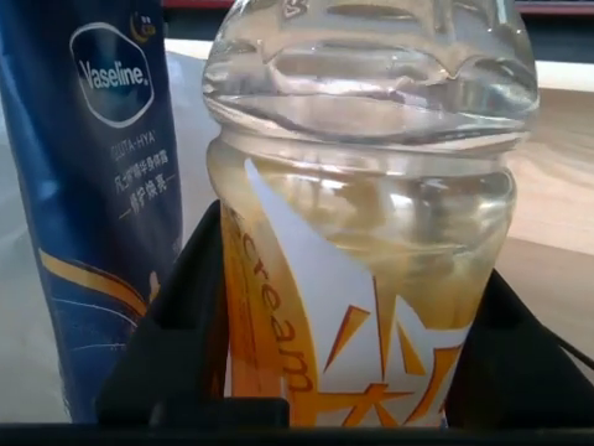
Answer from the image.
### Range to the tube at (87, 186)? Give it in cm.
12.3 centimetres

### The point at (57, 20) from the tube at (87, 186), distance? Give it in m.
0.046 metres

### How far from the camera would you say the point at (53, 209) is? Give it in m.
0.118 metres

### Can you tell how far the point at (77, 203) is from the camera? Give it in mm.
121 millimetres

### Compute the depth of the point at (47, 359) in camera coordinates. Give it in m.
0.206 metres

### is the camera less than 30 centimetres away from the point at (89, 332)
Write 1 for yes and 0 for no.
1

